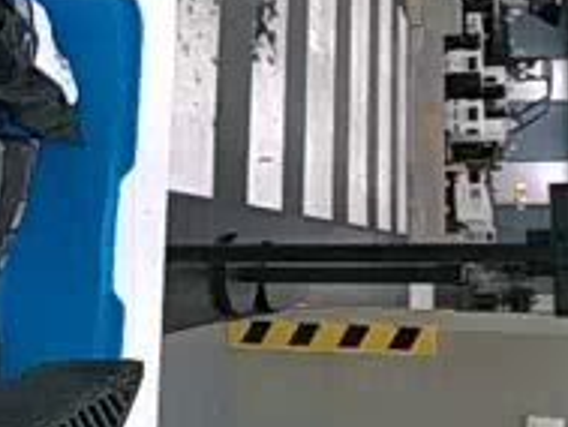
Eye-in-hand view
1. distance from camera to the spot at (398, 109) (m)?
6.049
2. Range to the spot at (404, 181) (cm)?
645.7
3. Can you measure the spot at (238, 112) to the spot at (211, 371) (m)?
1.004
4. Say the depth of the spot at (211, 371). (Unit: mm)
2443
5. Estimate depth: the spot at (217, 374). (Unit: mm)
2477
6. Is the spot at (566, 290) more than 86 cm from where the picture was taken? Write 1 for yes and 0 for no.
1
